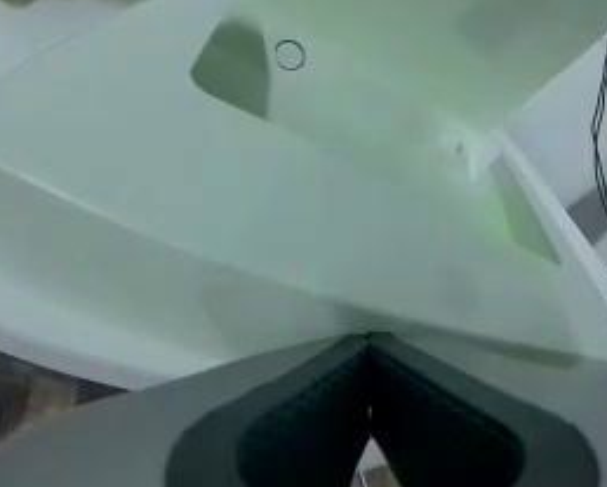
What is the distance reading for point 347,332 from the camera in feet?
0.378

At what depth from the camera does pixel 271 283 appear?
0.104m

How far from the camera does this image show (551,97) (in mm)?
675

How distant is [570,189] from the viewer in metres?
0.923

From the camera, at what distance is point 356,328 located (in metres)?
0.114
